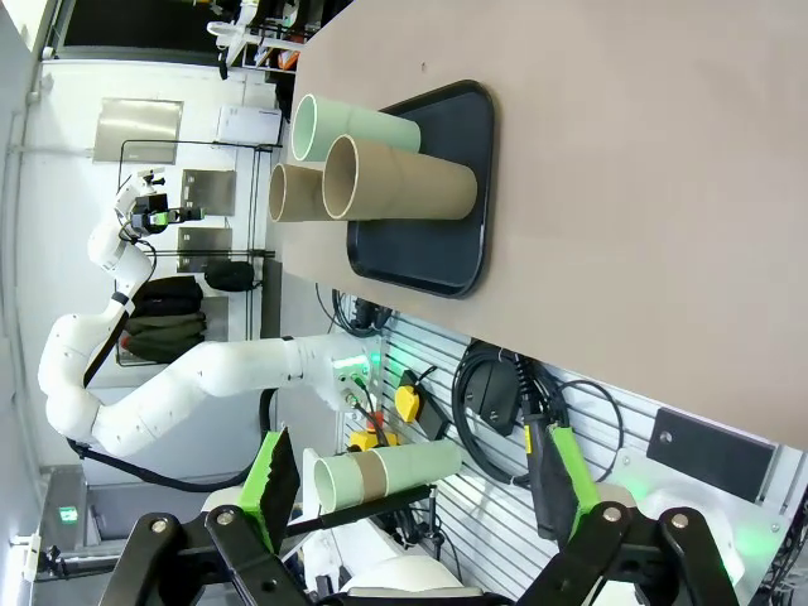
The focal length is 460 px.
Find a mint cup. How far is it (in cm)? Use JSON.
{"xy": [321, 120], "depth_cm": 50.2}
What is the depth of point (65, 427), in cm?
69.8
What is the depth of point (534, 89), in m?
0.423
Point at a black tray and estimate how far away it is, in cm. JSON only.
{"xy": [436, 258], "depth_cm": 57.5}
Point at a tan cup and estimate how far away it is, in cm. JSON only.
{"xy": [374, 179], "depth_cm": 42.3}
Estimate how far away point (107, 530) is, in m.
3.701
